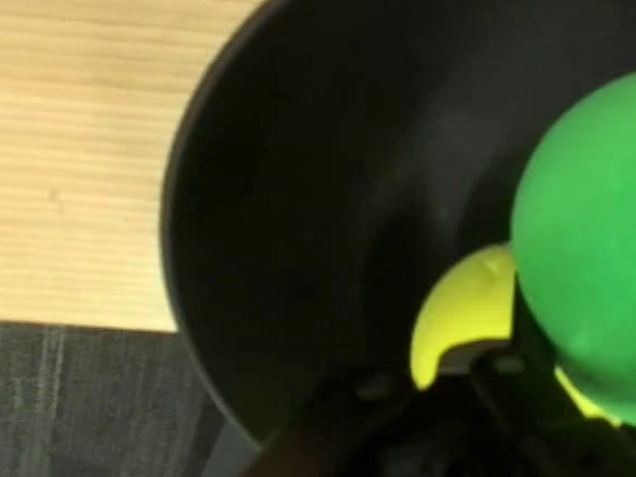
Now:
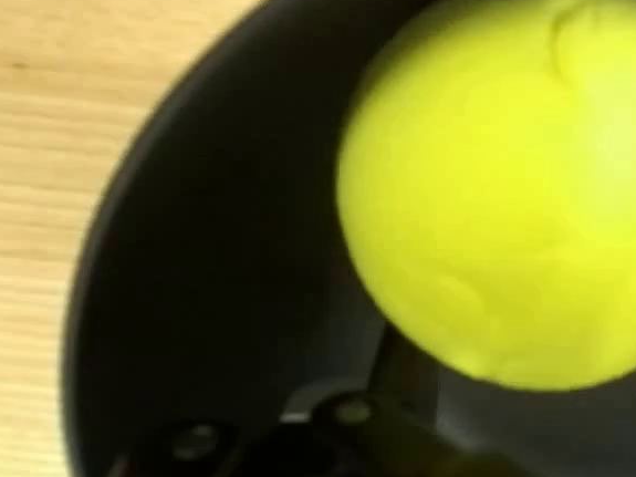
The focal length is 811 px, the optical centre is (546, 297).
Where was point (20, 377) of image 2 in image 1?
[98, 190]
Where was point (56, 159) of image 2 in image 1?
out of view
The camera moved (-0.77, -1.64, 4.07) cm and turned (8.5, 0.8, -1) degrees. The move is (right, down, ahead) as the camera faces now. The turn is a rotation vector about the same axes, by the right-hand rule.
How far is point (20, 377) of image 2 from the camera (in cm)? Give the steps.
Same point in image 1: (98, 190)
Lens distortion: small
Without the rotation = (98, 190) rotated by (-8.5, -0.8, 1) degrees = (88, 303)
Shift in y = 303 - 377 = -74 px
Pixels from centre = 303 - 297 = 6 px
Depth = (focal length * move down - pixels from centre * move ahead) / shift = (811 * (-1.64) - 6 * 4.07) / (-74) = (-1330.04 - 24.42) / (-74) = -1354.46 / (-74) = 18.3 cm
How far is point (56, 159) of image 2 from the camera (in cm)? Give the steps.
Same point in image 1: out of view, so can't triangulate
Estimated depth: about 15.9 cm
